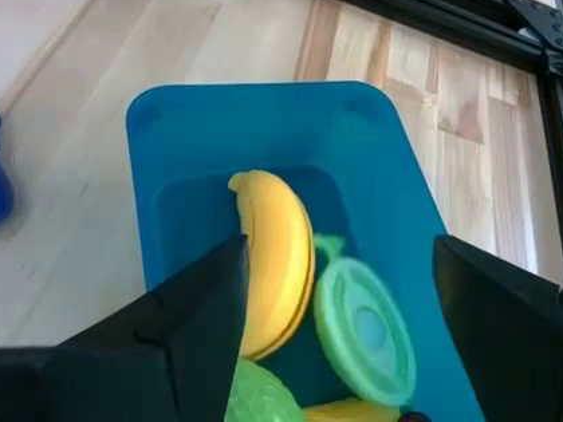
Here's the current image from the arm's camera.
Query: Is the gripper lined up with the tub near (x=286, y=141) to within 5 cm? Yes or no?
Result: yes
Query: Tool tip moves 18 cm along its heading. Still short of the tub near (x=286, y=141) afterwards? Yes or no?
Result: no
